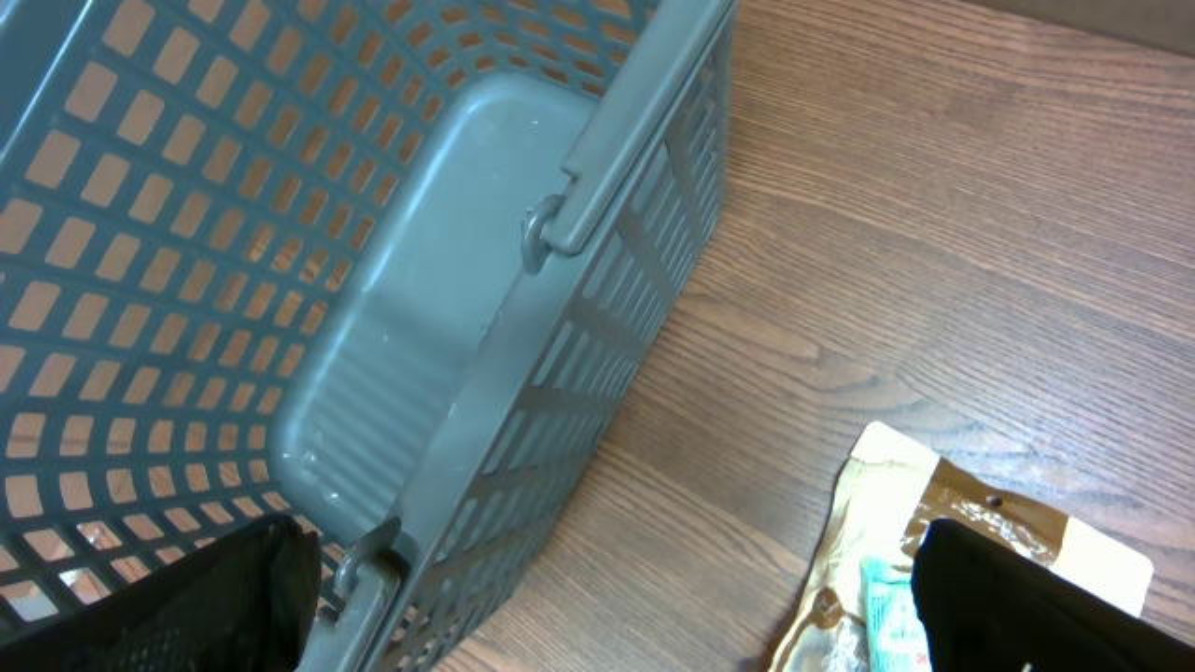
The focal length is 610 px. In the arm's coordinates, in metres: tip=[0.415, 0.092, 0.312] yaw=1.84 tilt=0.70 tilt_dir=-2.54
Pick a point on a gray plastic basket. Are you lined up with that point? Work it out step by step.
Gray plastic basket: at (359, 208)
Where the gripper would land if lowered straight down: (724, 484)
Error right in the image ≈ -0.249 m
Error up in the image ≈ 0.190 m
Image right, in the arm's axes = (cos(yaw), sin(yaw)) = (cos(1.84), sin(1.84)) = (-0.266, 0.964)
Image up, in the arm's axes = (-sin(yaw), cos(yaw)) = (-0.964, -0.266)
Move = error right · image right + error up · image up = -0.249 · (-0.266, 0.964) + 0.190 · (-0.964, -0.266) = (-0.117, -0.291) m
Goal = tip + move = (0.415, 0.092) + (-0.117, -0.291) = (0.298, -0.199) m
Distance to move = √((-0.117)² + (-0.291)²) = 0.314 m
Lined up (within 0.02 m)? 0.314 ≥ 0.02, so no
